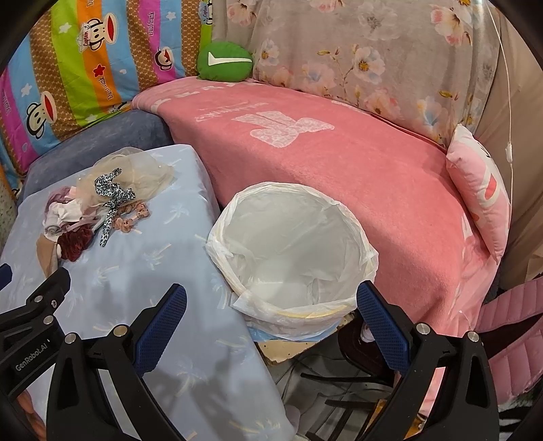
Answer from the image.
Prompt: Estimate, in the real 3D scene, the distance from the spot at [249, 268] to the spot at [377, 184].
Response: 13 inches

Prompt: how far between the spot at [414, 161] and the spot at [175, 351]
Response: 27 inches

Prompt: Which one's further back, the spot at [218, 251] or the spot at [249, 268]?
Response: the spot at [249, 268]

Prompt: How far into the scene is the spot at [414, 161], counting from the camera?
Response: 19 inches

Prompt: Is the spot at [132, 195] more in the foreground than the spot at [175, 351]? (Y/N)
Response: N

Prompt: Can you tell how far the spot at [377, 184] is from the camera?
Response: 15 inches

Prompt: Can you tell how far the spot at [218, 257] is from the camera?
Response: 10 inches

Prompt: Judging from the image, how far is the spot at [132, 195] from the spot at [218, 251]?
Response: 8 inches

